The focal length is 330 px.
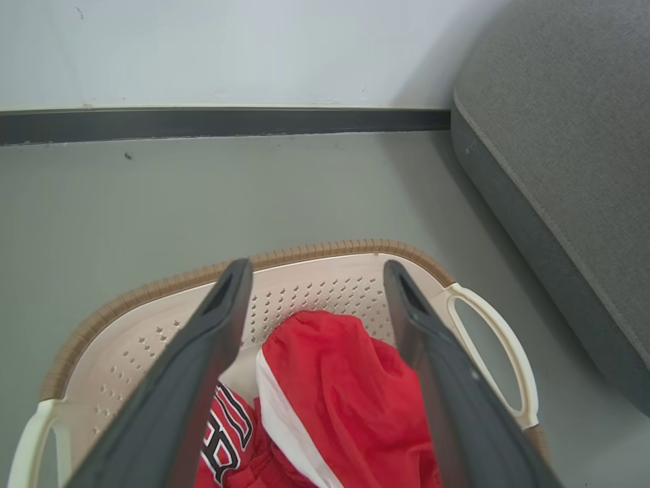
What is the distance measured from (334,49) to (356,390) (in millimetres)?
418

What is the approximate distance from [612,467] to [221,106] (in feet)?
2.248

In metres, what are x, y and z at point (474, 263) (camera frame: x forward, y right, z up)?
(0.479, 0.217, -0.030)

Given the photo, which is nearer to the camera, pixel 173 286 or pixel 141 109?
pixel 173 286

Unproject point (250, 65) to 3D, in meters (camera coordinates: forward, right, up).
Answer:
(0.425, -0.095, 0.229)

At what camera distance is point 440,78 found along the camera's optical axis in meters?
0.533

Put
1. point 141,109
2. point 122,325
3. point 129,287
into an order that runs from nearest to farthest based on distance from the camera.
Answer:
point 122,325 < point 129,287 < point 141,109

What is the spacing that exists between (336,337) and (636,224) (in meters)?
0.311

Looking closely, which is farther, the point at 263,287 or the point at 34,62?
the point at 34,62

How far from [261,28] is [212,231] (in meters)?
0.248

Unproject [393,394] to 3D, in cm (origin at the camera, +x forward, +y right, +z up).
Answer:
(24.9, 5.4, -11.6)

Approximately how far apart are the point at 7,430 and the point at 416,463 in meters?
0.342

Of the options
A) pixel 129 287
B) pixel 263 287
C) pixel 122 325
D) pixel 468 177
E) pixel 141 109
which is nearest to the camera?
pixel 122 325

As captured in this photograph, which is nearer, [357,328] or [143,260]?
[357,328]

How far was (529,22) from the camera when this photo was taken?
388 mm

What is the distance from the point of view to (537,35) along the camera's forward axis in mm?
380

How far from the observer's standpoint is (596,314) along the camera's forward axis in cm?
36.1

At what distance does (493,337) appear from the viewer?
1.402ft

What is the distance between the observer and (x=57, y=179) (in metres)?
0.382

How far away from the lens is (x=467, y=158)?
0.507 metres

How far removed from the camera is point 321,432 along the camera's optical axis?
0.826ft

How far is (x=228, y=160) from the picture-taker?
466 millimetres

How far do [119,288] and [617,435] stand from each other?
0.628 meters
